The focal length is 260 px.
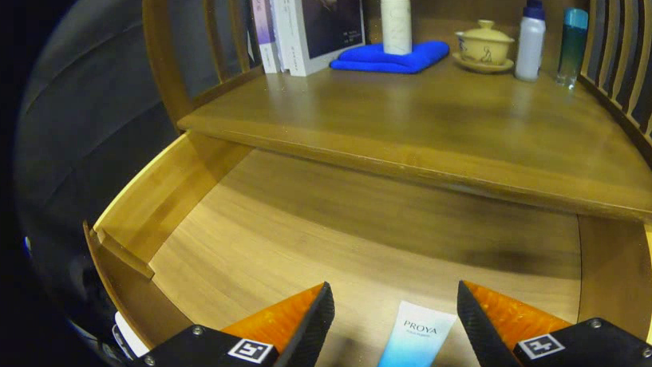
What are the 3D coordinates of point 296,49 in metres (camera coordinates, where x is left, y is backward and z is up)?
(0.054, -0.331, 0.217)

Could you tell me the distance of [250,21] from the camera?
354 mm

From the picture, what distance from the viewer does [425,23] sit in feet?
1.16

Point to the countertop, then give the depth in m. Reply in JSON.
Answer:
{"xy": [431, 136], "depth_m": 0.174}

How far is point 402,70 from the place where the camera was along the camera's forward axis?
296 mm

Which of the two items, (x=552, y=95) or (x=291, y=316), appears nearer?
(x=291, y=316)

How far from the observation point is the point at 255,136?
23.1cm

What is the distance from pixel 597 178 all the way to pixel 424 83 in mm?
219

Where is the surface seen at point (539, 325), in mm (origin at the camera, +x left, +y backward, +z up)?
(-79, -63, -69)

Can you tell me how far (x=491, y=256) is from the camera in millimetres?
203

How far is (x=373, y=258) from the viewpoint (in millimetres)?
238

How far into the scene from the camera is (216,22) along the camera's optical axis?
305mm

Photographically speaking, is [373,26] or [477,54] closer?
[477,54]

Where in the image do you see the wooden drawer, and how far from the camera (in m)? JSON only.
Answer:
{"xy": [192, 199], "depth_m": 0.347}

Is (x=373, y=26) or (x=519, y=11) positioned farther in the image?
(x=373, y=26)

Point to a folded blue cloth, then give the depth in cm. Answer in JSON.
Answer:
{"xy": [391, 59], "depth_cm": 30.2}

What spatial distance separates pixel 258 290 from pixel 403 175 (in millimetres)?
187

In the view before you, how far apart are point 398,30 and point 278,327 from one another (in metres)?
0.40

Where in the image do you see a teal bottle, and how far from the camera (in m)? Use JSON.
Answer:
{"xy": [573, 48], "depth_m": 0.179}

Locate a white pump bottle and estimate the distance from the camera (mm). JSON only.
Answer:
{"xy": [397, 11], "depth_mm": 285}

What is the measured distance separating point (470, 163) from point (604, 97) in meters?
0.26

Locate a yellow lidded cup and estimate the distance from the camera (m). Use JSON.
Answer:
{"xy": [485, 48], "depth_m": 0.241}

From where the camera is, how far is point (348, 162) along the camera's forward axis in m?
0.18
